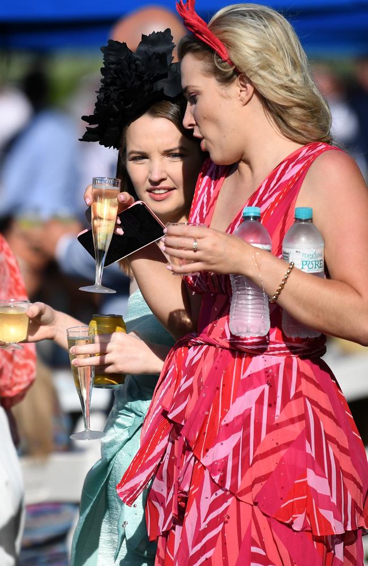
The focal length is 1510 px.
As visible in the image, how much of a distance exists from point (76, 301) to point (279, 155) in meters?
8.79

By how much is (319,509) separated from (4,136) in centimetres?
1021

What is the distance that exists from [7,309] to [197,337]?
80 cm

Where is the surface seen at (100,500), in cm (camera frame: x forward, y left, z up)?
(581, 32, -84)

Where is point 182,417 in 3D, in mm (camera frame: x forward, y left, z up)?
(4582, 4, -408)

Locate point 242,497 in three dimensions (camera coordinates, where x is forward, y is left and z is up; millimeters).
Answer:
(4105, -158, -585)

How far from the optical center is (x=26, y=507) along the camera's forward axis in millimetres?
9891

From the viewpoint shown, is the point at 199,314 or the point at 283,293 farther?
the point at 199,314

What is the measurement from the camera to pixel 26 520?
973 centimetres

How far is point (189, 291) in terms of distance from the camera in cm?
536

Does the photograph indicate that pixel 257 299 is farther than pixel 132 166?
No

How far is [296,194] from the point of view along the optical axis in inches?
166

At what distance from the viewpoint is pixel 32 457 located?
10008 mm

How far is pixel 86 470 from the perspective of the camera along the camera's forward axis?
9.92m

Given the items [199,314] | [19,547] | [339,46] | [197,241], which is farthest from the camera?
[339,46]

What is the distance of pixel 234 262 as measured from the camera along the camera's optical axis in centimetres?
395

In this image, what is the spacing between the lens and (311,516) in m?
4.03

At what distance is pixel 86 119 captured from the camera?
5762 millimetres

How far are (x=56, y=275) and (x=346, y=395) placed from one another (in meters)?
3.87

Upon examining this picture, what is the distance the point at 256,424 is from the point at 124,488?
775 millimetres

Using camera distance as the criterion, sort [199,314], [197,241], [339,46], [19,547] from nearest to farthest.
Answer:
[197,241] < [199,314] < [19,547] < [339,46]

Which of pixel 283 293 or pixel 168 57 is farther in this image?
pixel 168 57

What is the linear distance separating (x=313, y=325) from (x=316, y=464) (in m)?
0.39
